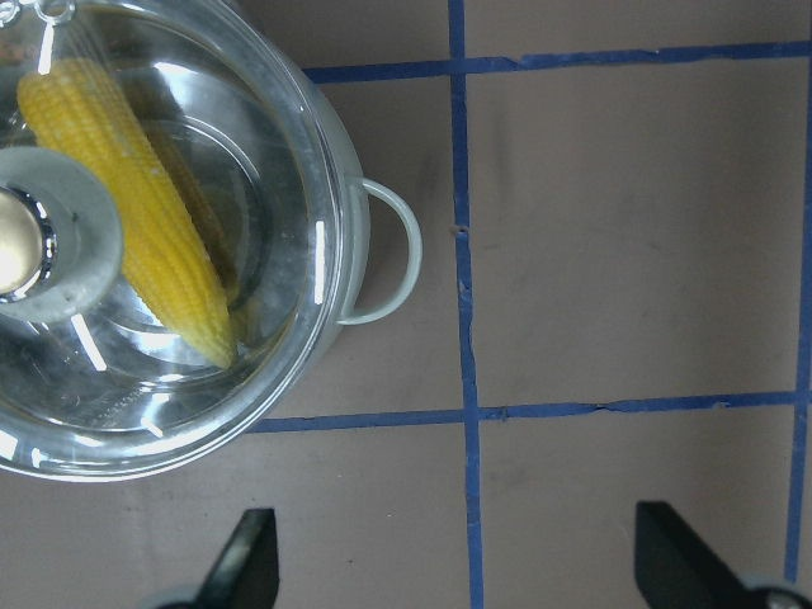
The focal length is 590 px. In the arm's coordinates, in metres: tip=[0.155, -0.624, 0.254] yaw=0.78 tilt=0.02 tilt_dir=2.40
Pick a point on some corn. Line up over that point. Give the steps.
Corn: pixel (74, 107)
Going straight down, the gripper lands at: (427, 355)
Offset right in the image ≈ -0.177 m
Offset up in the image ≈ 0.148 m
Image right, in the arm's axes = (cos(yaw), sin(yaw)) = (cos(0.78), sin(0.78)) = (0.711, 0.703)
Image up, in the arm's axes = (-sin(yaw), cos(yaw)) = (-0.703, 0.711)
Move = offset right × image right + offset up × image up = -0.177 × (0.711, 0.703) + 0.148 × (-0.703, 0.711) = (-0.230, -0.019) m
Target = tip + move = (0.155, -0.624) + (-0.230, -0.019) = (-0.075, -0.643) m
Distance to move = √((-0.230)² + (-0.019)²) = 0.231 m
Lined up already (within 0.02 m)? 0.231 ≥ 0.02, so no
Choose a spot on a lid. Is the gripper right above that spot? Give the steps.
Lid: pixel (170, 215)
Going straight down, the gripper lands at: (427, 355)
Offset right in the image ≈ -0.137 m
Offset up in the image ≈ 0.095 m
Image right, in the arm's axes = (cos(yaw), sin(yaw)) = (cos(0.78), sin(0.78)) = (0.711, 0.703)
Image up, in the arm's axes = (-sin(yaw), cos(yaw)) = (-0.703, 0.711)
Move = offset right × image right + offset up × image up = -0.137 × (0.711, 0.703) + 0.095 × (-0.703, 0.711) = (-0.164, -0.029) m
Target = tip + move = (0.155, -0.624) + (-0.164, -0.029) = (-0.009, -0.653) m
Distance to move = √((-0.164)² + (-0.029)²) = 0.167 m
Lined up (within 0.02 m)? 0.167 ≥ 0.02, so no
